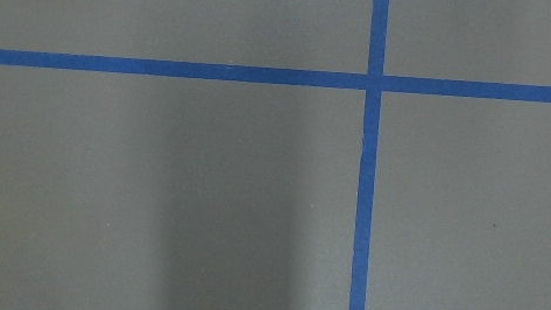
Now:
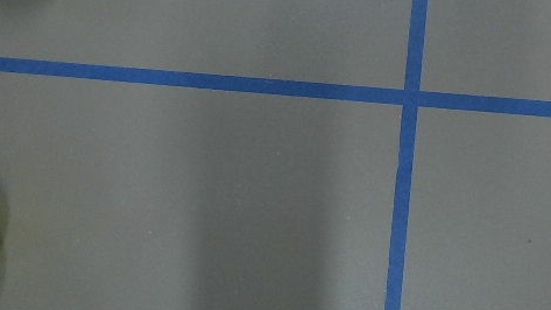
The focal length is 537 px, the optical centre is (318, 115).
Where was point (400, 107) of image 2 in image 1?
[363, 92]
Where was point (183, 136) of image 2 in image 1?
[141, 125]
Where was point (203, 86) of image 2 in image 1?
[161, 73]
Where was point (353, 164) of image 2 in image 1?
[317, 151]
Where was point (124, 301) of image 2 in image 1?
[83, 296]
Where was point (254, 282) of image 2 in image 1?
[217, 273]
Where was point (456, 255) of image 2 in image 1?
[421, 242]
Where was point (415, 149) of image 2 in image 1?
[379, 135]
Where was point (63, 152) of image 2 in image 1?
[16, 143]
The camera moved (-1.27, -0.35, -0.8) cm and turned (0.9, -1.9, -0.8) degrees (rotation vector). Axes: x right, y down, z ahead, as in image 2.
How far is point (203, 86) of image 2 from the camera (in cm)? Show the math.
In image 1: (161, 73)
Lens distortion: small
Corrected for the turn = (161, 73) rotated by (-0.9, 1.9, 0.8) degrees = (181, 80)
Disparity in x = 181 − 203 = -22 px
Pixels from centre = 181 − 318 = -137 px
Depth = (focal length × move right − pixels from centre × move ahead) / disparity = (537 × (-1.27) − (-137) × (-0.8)) / (-22) = (-681.99 − 109.6) / (-22) = -791.59 / (-22) = 36.0 cm
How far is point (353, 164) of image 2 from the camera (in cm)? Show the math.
In image 1: (317, 151)
Lens distortion: small
Corrected for the turn = (317, 151) rotated by (-0.9, 1.9, 0.8) degrees = (334, 160)
Disparity in x = 334 − 353 = -19 px
Pixels from centre = 334 − 318 = 16 px
Depth = (focal length × move right − pixels from centre × move ahead) / disparity = (537 × (-1.27) − 16 × (-0.8)) / (-19) = (-681.99 − (-12.8)) / (-19) = -669.19 / (-19) = 35.2 cm
